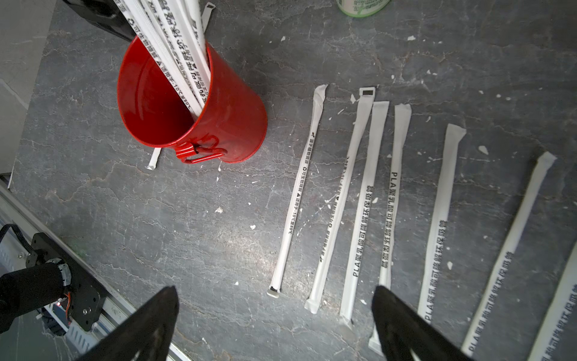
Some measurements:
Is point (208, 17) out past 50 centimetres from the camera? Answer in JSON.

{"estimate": false}

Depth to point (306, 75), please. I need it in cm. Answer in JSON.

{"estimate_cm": 23.8}

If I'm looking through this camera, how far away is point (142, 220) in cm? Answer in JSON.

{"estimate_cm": 30.9}

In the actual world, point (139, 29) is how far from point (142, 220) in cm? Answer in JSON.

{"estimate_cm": 25.4}

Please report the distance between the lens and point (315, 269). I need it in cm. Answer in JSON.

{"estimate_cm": 23.1}

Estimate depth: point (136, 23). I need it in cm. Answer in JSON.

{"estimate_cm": 13.9}

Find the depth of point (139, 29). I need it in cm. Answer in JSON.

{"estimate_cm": 14.2}

